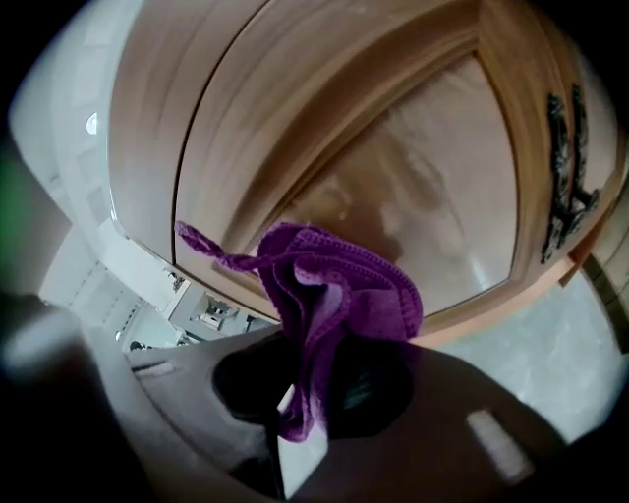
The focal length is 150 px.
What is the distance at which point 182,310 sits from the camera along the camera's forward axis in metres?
0.538
